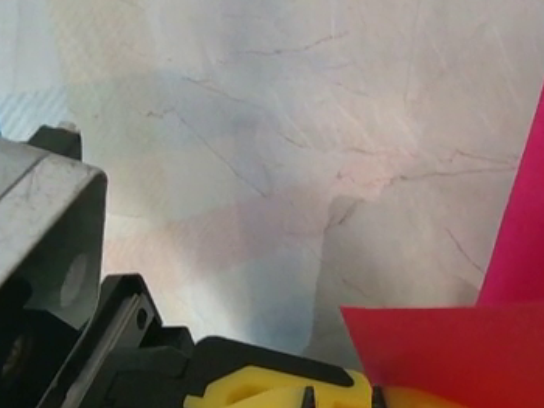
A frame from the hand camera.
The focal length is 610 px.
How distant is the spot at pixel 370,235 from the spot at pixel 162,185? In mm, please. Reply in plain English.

The spot at pixel 162,185 and the spot at pixel 370,235 are 127 mm apart.

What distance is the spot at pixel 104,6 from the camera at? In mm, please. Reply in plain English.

The distance from the camera to the spot at pixel 104,6 is 251 mm.

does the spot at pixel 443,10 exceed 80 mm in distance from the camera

yes

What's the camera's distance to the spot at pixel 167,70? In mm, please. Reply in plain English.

From the viewpoint of this photo, the spot at pixel 167,70 is 216 mm away.

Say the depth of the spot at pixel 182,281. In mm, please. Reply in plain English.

The picture puts the spot at pixel 182,281 at a depth of 262 mm.

